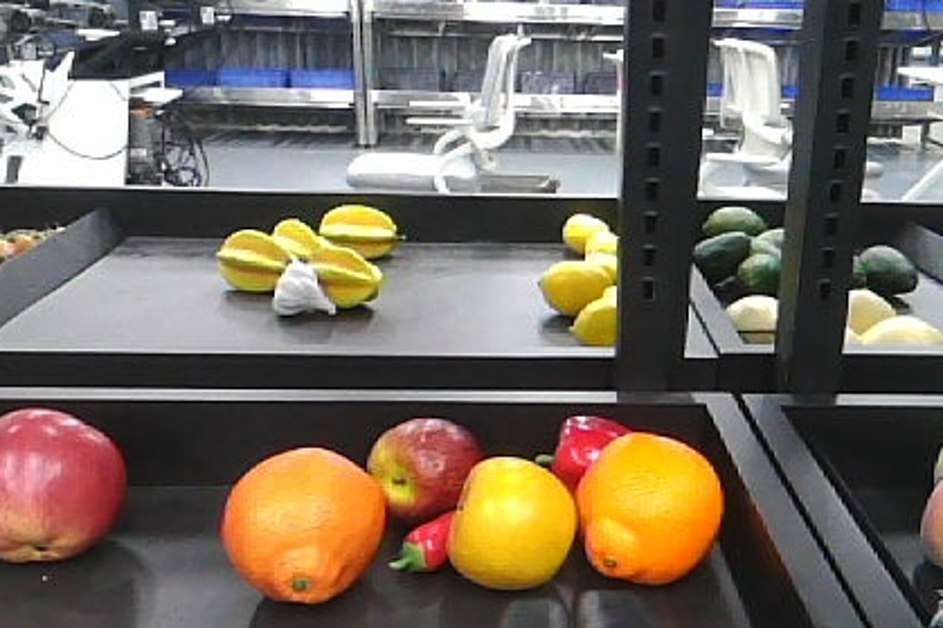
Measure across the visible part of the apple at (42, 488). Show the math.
Real size ≈ 9.5 cm
Opposite edges: (42, 408), (42, 559)
Size in the image = 559 - 408 = 151 px
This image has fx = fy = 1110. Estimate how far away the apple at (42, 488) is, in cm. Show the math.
Depth = focal length * real size / size in the image = 1110 * 9.5 / 151 = 69.8 cm
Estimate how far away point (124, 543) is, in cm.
74.2
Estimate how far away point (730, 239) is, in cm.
135.6
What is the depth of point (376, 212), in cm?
147.8
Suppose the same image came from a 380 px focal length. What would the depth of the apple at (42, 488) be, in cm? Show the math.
Depth = focal length * real size / size in the image = 380 * 9.5 / 151 = 23.9 cm
